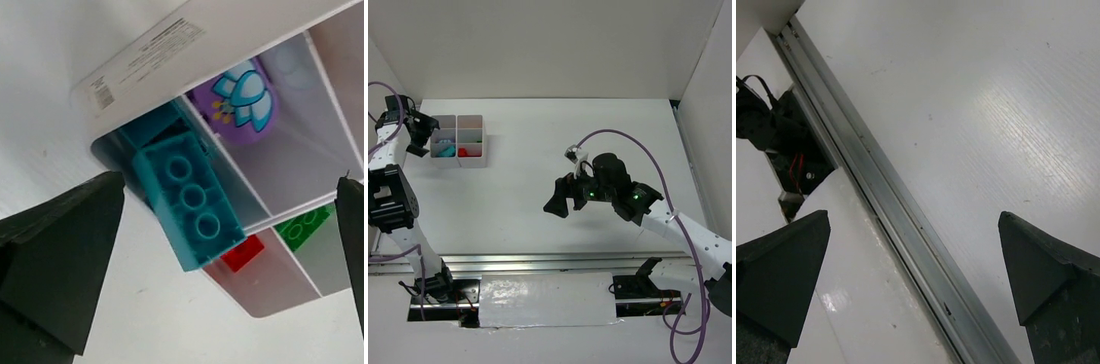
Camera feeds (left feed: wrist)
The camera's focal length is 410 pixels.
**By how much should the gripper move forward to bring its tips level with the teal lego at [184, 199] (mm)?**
13 millimeters.

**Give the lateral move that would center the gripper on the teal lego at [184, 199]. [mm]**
Left: 21 millimeters.

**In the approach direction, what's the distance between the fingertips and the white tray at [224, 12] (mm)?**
93 millimeters.

